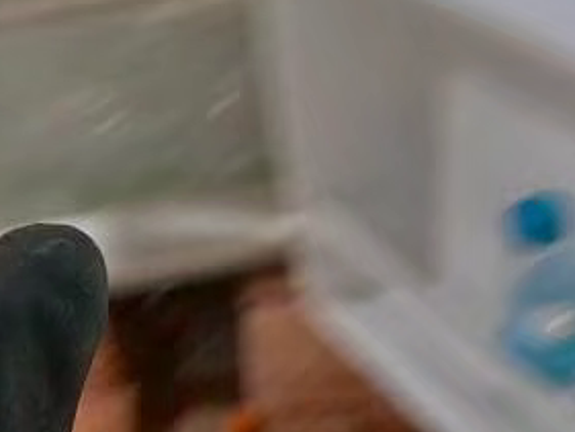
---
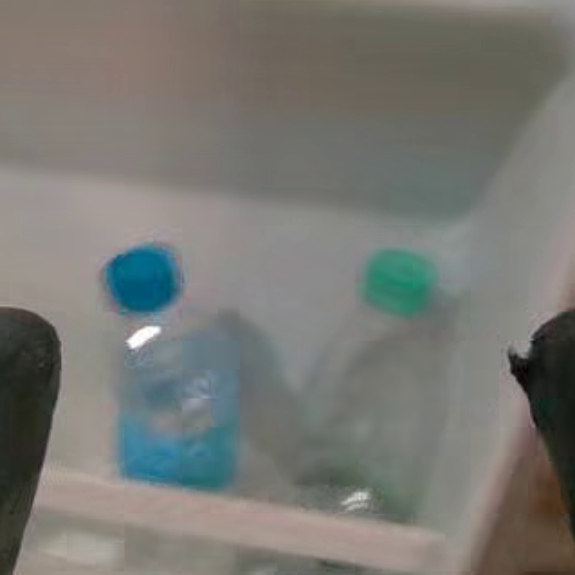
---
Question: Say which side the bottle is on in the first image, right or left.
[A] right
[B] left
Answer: A

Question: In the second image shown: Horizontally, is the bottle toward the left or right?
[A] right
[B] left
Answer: B

